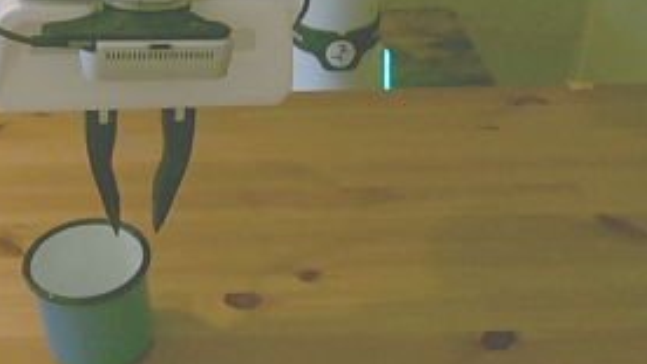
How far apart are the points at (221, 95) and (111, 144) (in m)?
0.080
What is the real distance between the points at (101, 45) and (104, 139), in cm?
6.8
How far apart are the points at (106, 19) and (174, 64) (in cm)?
5.3
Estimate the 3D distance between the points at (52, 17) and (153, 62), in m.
0.070
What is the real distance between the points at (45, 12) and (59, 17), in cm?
1.1
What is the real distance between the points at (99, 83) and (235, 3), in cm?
9.9
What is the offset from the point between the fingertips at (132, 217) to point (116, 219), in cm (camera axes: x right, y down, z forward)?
-1.0, 0.1, -1.5
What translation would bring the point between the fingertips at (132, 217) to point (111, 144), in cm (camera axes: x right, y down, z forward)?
-1.1, -5.1, -4.2
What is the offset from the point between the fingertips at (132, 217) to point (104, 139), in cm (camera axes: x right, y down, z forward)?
-1.5, -5.4, -4.4
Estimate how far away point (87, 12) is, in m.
0.550
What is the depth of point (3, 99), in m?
0.573
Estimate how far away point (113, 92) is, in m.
0.585
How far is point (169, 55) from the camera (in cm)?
58.1
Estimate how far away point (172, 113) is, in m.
0.608
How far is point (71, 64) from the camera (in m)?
0.571
